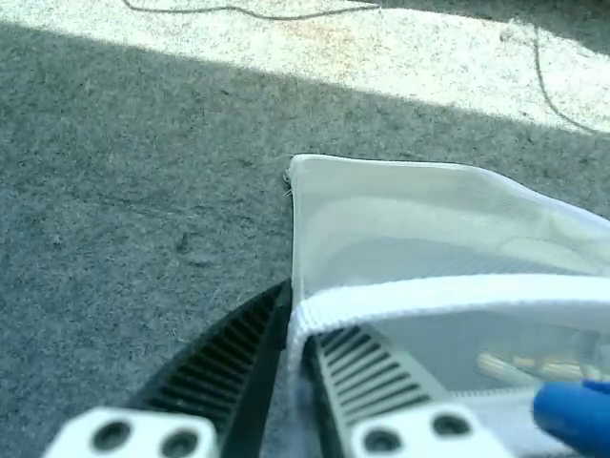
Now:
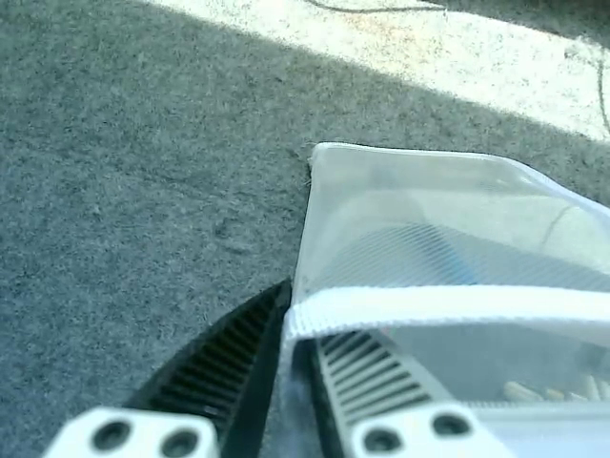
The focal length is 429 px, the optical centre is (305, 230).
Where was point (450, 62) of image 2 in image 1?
[390, 57]
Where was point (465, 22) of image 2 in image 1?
[401, 17]
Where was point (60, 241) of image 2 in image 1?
[24, 275]
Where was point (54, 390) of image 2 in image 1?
[32, 423]
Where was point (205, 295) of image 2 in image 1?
[172, 311]
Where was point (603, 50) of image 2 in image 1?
[537, 29]
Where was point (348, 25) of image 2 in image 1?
[287, 32]
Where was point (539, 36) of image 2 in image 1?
[474, 23]
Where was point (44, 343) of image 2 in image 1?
[17, 377]
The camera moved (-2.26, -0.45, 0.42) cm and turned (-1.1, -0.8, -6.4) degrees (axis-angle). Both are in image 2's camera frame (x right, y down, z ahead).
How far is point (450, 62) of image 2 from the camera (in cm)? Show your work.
In image 1: (390, 57)
Lens distortion: small
Without the rotation = (390, 57) rotated by (1.1, 0.8, 6.4) degrees = (416, 58)
Parallax in x = 416 - 450 = -34 px
Pixels from centre = 416 - 305 = 111 px
Depth = (focal length * move right - pixels from centre * move ahead) / parallax = (429 * (-2.26) - 111 * 0.42) / (-34) = (-969.54 - 46.62) / (-34) = -1016.16 / (-34) = 29.9 cm
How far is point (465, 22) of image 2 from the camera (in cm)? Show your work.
In image 1: (401, 17)
Lens distortion: small
Without the rotation = (401, 17) rotated by (1.1, 0.8, 6.4) degrees = (432, 18)
Parallax in x = 432 - 465 = -33 px
Pixels from centre = 432 - 305 = 127 px
Depth = (focal length * move right - pixels from centre * move ahead) / parallax = (429 * (-2.26) - 127 * 0.42) / (-33) = (-969.54 - 53.34) / (-33) = -1022.88 / (-33) = 31.0 cm
